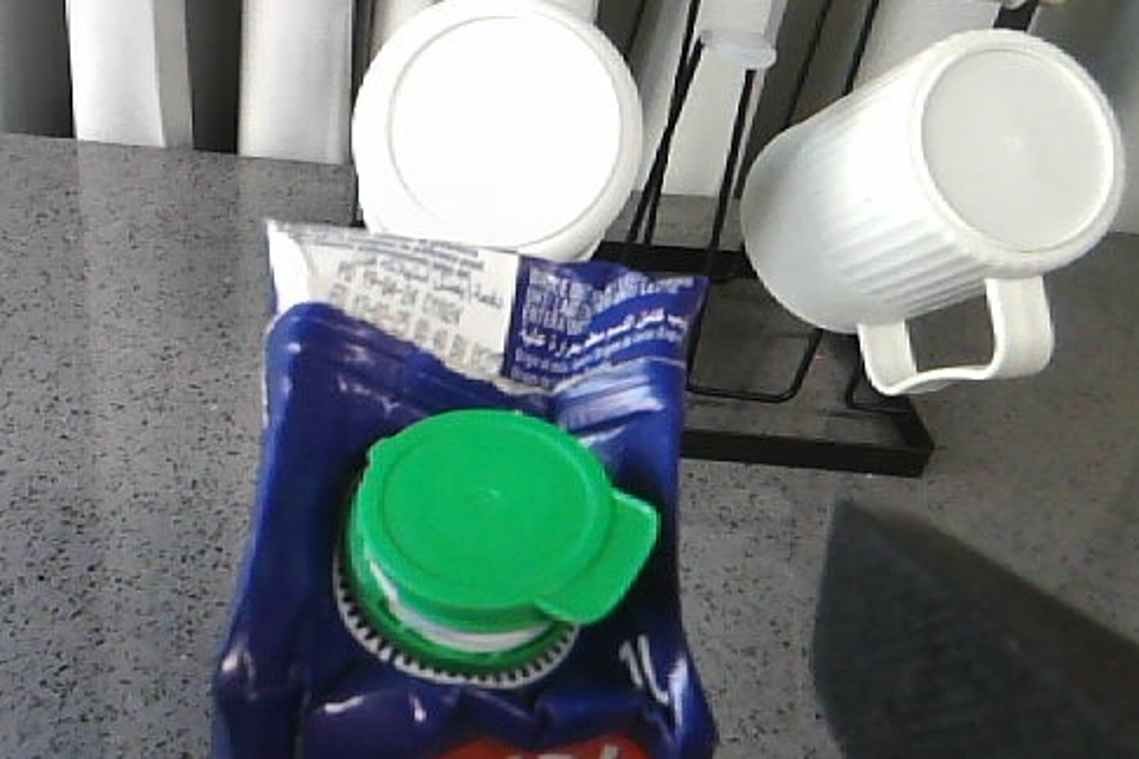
Question: From the camera's spot, on which side of the mug at x=962, y=176 should I tell someone to look for the green cap at x=498, y=537, left or right? Return JSON.
Answer: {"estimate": "left"}

Question: If the arm's fingers were set just wide enough for the green cap at x=498, y=537, would they be too narrow for the mug at x=962, y=176? Return JSON.
Answer: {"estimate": "yes"}

Question: Suppose the mug at x=962, y=176 gets flicked horizontally so it leaves the picture as soon as possible. Does it go right or left? Return JSON.
Answer: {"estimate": "right"}

Question: If you scatter-plot the objects' pixel coordinates on matplotlib's default y-up axes without inverting them, which of the green cap at x=498, y=537 or the mug at x=962, y=176 is plotted lower? Return JSON.
Answer: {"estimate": "the mug"}

Question: In 'the green cap at x=498, y=537 is ___ the camera than the mug at x=962, y=176', which phrase, closer to or farther from, would make the sentence right? Return JSON.
Answer: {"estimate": "closer to"}

Question: Suppose someone stood far beyond both objects, looking straight back toward the camera. Which would be nearer to them, the green cap at x=498, y=537 or the mug at x=962, y=176? Return JSON.
Answer: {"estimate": "the mug"}

